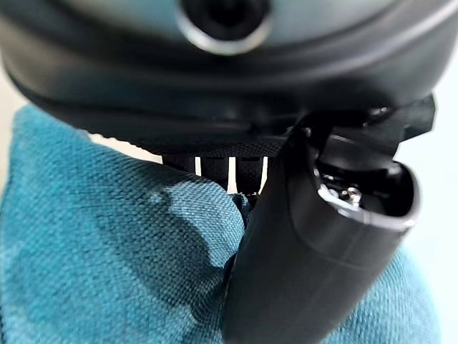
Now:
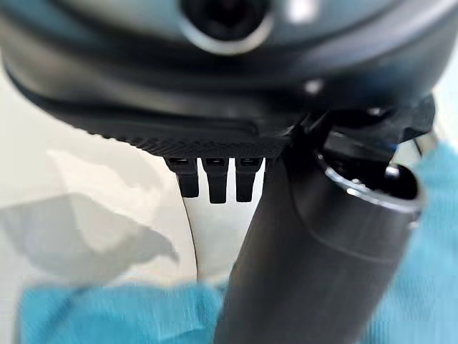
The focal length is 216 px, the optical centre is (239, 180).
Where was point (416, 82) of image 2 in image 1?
on the gripper
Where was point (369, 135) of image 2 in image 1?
on the gripper
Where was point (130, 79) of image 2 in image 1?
on the gripper
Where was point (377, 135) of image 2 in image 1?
on the gripper
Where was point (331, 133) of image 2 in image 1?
on the gripper
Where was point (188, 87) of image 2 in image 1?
on the gripper
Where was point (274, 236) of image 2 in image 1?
on the gripper
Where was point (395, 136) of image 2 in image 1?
on the gripper
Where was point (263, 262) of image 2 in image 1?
on the gripper
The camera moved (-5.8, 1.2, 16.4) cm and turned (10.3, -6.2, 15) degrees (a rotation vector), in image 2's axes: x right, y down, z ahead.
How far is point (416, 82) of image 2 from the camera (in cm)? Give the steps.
Match in image 1: it moves with the camera, so can't triangulate
Depth ≈ 5.2 cm
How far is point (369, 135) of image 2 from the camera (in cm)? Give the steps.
Match in image 1: it moves with the camera, so can't triangulate
Depth ≈ 6.0 cm
